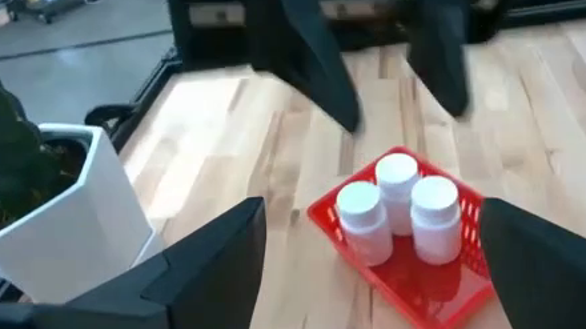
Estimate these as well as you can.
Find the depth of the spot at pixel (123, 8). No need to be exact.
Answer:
407 cm
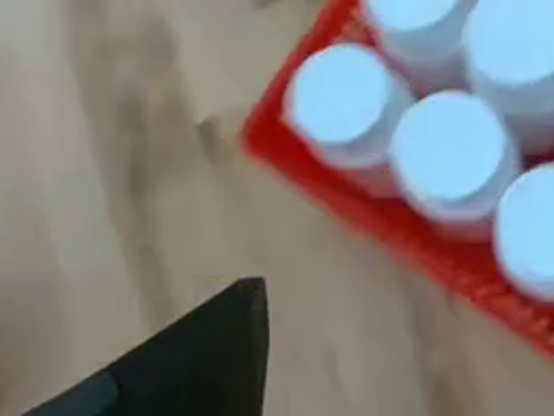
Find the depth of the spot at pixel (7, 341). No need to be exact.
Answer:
36 cm
